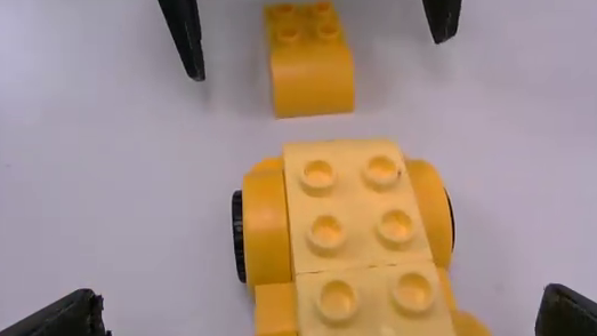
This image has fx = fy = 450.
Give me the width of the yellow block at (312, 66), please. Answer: 0.031 m
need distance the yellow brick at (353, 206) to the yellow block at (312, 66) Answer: 0.079 m
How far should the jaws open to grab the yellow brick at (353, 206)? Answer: 0.032 m
